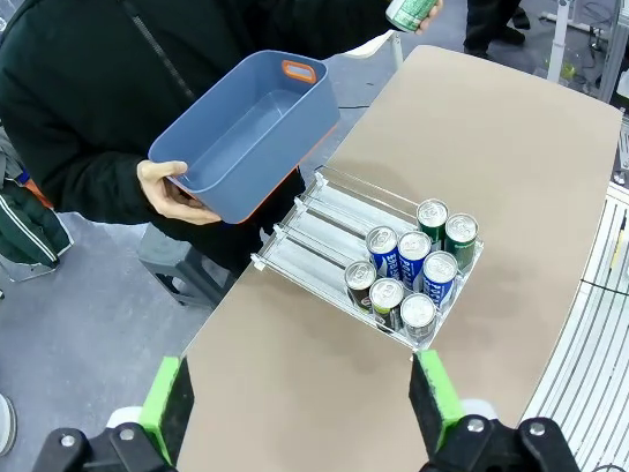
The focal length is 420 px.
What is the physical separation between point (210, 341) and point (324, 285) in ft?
0.824

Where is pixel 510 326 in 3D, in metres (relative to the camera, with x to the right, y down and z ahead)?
(0.343, 0.157, 0.660)

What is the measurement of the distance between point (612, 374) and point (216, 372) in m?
0.806

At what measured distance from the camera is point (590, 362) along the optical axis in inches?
27.30

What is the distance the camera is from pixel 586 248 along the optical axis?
68.2cm

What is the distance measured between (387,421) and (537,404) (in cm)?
32.0

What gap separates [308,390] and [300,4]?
0.693 meters

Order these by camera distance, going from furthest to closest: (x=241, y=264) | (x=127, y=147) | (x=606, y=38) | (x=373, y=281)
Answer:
(x=606, y=38), (x=241, y=264), (x=127, y=147), (x=373, y=281)

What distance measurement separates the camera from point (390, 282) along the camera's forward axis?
62.4cm

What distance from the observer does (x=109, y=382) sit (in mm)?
1758

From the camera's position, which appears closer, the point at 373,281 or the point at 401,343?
the point at 373,281

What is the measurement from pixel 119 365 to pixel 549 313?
1845mm

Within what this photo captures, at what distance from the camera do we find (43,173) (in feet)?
2.077

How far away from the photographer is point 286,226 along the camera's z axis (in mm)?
864

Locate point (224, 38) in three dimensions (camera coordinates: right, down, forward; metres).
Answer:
(-0.170, -0.377, 0.719)

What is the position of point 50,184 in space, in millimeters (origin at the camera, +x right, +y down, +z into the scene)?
(-484, -95, 651)

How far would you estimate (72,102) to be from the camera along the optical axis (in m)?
0.598

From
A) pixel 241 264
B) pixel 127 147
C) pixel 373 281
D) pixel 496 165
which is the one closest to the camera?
pixel 373 281

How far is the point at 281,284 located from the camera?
2.654ft

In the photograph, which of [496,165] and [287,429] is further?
[496,165]

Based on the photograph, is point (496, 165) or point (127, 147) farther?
point (496, 165)

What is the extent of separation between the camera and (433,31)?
245.7cm

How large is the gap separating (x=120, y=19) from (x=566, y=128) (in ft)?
3.100
